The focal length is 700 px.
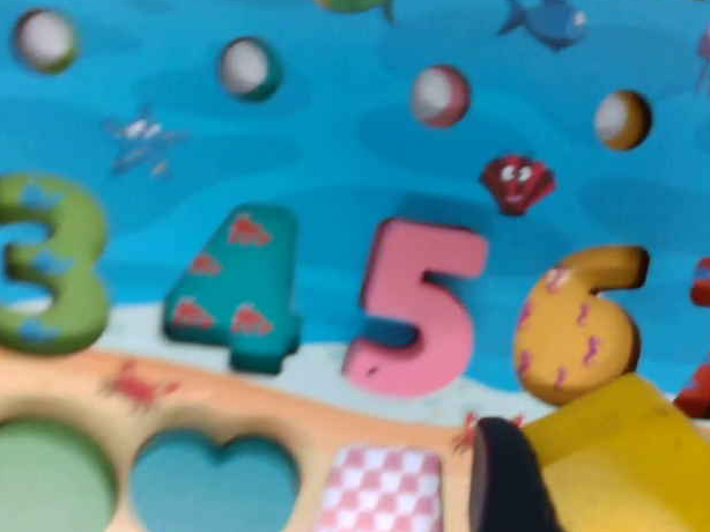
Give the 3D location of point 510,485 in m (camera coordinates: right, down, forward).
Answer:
(0.020, 0.028, 0.089)

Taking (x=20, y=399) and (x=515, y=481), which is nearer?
(x=515, y=481)

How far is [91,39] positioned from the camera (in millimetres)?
137

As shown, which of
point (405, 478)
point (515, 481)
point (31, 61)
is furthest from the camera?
point (405, 478)

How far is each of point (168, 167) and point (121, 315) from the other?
3.4cm

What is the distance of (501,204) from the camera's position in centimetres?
15.3

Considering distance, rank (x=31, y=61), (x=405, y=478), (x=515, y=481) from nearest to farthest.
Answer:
1. (x=515, y=481)
2. (x=31, y=61)
3. (x=405, y=478)

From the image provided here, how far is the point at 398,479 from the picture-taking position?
0.171 metres

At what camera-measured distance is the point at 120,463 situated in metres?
0.158

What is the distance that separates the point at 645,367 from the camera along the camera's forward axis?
166 mm

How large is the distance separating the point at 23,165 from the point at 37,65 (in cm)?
2.0

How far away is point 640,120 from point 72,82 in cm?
11.7

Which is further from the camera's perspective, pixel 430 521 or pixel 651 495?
pixel 430 521

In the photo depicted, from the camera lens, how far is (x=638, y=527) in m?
0.103

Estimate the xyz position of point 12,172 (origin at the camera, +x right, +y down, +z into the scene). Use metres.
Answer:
(-0.069, -0.019, 0.142)

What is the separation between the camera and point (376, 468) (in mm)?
170

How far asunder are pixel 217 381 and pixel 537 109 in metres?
0.091

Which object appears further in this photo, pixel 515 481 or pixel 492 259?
pixel 492 259

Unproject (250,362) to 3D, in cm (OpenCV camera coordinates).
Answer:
(-2.4, 2.2, 15.9)

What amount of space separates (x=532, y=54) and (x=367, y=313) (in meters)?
0.064

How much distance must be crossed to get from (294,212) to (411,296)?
3.1 centimetres

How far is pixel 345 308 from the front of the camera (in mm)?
155

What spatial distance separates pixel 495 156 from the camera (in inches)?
5.91
